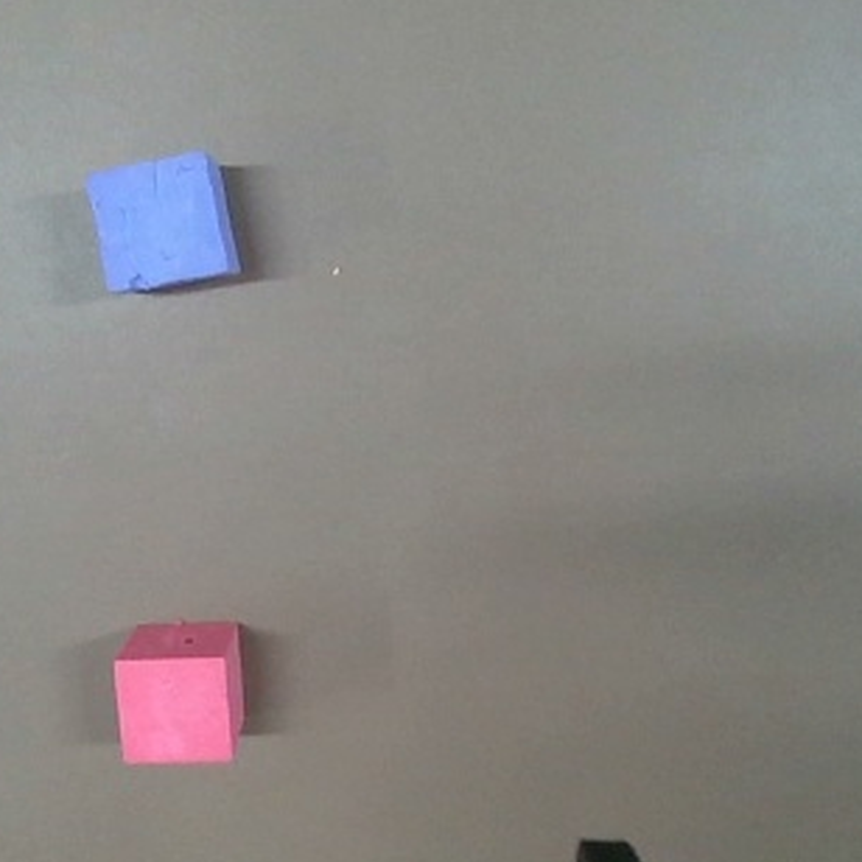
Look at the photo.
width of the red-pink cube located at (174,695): 2.6in.
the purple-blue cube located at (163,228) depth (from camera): 20.9in.
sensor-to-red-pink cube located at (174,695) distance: 22.6in.
